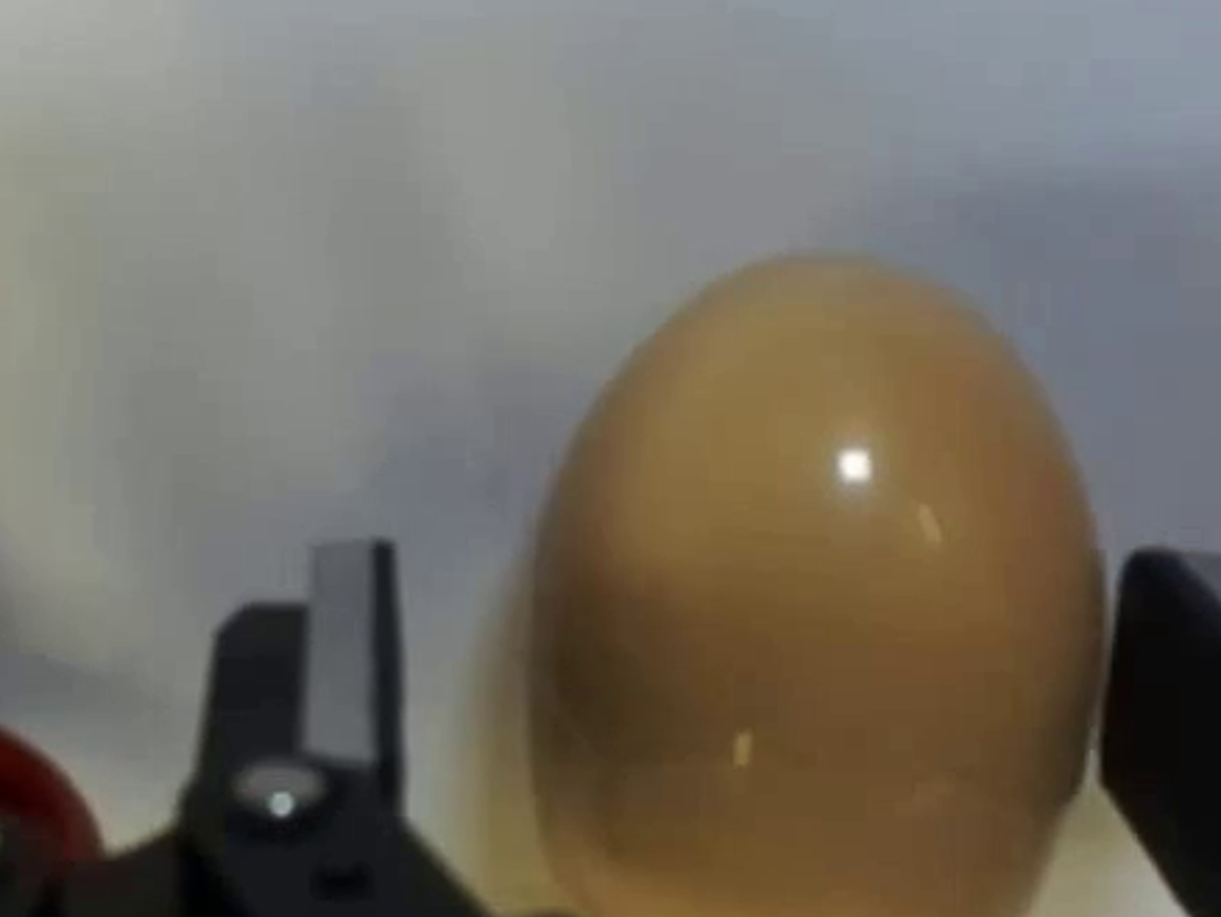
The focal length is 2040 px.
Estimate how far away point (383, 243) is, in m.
0.18
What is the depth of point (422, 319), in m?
0.18
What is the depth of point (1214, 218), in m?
0.18
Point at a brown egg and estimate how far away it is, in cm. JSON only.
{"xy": [812, 648], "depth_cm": 15.5}
